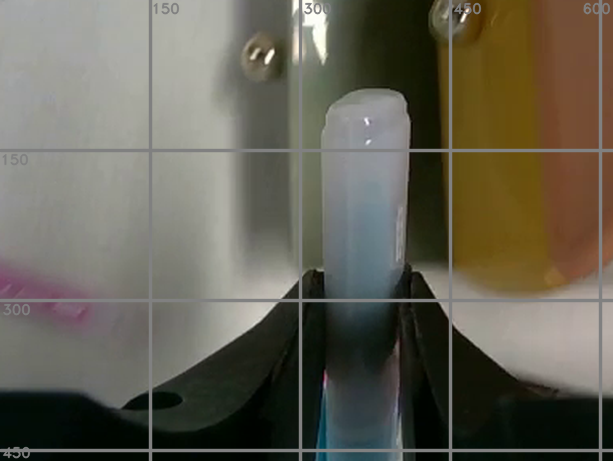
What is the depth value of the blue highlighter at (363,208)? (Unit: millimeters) 133 mm.
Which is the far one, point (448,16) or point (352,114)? Point (448,16).
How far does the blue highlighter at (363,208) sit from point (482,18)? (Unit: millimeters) 144 mm.
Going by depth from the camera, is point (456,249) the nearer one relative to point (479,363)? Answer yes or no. No.
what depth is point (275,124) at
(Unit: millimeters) 373 mm.
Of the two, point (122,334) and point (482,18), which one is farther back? Point (122,334).
